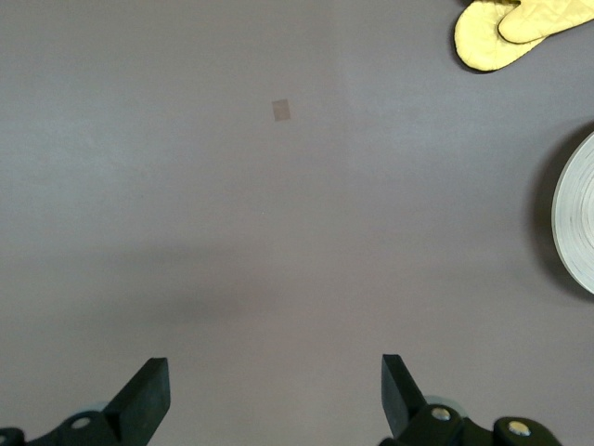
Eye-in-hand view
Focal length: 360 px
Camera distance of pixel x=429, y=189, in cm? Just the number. 55
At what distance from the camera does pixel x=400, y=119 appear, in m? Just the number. 0.54
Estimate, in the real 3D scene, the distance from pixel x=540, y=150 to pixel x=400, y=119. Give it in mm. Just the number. 220
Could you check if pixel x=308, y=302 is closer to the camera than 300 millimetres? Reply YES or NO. NO
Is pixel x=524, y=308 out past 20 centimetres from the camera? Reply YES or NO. YES
